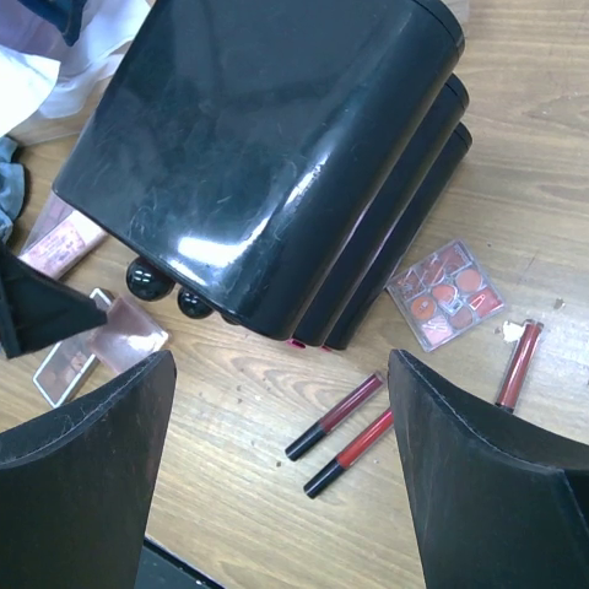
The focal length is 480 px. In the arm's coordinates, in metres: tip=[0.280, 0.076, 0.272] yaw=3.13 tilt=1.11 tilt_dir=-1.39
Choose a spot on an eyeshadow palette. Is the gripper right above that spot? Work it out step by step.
Eyeshadow palette: at (444, 295)
Spot straight below the gripper: (408, 381)
Gap right in the image ≈ 0.033 m
Gap up in the image ≈ 0.067 m
Image right, in the arm's axes = (cos(yaw), sin(yaw)) = (cos(3.13), sin(3.13)) = (-1.000, 0.012)
Image up, in the arm's axes = (-sin(yaw), cos(yaw)) = (-0.012, -1.000)
Move = gap right × image right + gap up × image up = 0.033 × (-1.000, 0.012) + 0.067 × (-0.012, -1.000) = (-0.034, -0.067) m
Goal = tip + move = (0.280, 0.076) + (-0.034, -0.067) = (0.246, 0.009) m
Length of the move = √((-0.034)² + (-0.067)²) = 0.075 m
Lined up (within 0.02 m)? 0.075 ≥ 0.02, so no
